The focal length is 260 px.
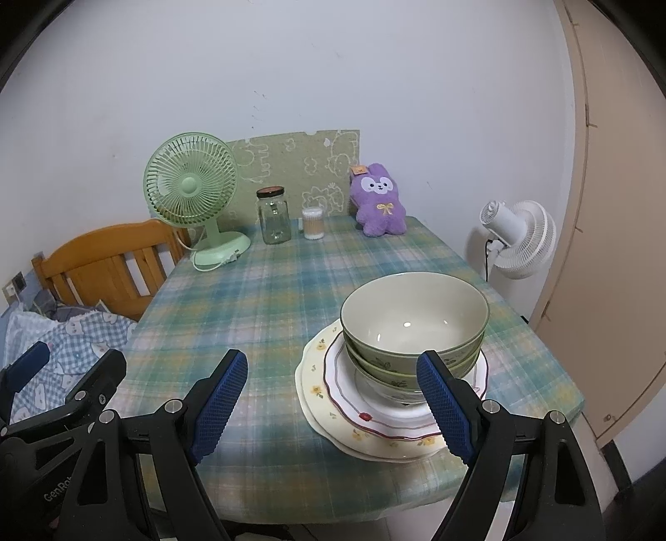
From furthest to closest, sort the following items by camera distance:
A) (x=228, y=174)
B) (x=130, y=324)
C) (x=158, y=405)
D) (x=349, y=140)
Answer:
(x=130, y=324) → (x=349, y=140) → (x=228, y=174) → (x=158, y=405)

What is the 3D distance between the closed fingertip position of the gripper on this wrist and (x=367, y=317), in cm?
11.4

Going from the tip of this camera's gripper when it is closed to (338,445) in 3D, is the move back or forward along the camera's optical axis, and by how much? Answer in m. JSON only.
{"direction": "forward", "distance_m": 0.069}

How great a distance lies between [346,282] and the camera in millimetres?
484

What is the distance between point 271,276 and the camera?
0.52m

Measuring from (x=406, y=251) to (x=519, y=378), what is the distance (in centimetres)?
38.4

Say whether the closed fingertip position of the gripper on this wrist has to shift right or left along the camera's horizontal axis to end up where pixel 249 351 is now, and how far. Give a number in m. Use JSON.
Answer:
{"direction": "left", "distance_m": 0.118}

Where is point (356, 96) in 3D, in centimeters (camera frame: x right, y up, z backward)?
(7.1, 53.4, -57.9)

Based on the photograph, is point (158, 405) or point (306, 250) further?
point (306, 250)

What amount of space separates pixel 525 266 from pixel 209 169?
88.9cm

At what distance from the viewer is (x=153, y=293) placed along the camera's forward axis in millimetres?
791

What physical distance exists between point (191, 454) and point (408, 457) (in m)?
0.19

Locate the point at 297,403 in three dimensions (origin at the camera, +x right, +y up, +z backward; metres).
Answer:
(-0.039, -0.138, -0.275)

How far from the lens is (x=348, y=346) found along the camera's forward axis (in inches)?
8.05

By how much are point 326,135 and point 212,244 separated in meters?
0.43

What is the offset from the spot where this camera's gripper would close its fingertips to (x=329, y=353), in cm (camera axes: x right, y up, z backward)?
(-0.4, -4.0, -15.0)

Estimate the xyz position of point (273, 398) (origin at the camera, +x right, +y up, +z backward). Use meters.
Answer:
(-0.069, -0.135, -0.282)

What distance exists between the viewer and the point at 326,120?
2.012 feet

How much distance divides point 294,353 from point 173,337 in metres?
0.22

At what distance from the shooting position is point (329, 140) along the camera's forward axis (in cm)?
64.6

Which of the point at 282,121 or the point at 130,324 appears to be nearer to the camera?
the point at 282,121

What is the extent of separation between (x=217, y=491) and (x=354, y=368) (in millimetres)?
208

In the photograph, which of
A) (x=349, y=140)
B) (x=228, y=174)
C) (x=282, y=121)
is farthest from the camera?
(x=349, y=140)

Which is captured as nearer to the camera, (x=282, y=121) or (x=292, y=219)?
(x=282, y=121)

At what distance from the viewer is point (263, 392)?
0.29 m

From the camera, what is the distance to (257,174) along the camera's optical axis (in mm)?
672

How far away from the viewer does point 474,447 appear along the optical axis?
57 millimetres
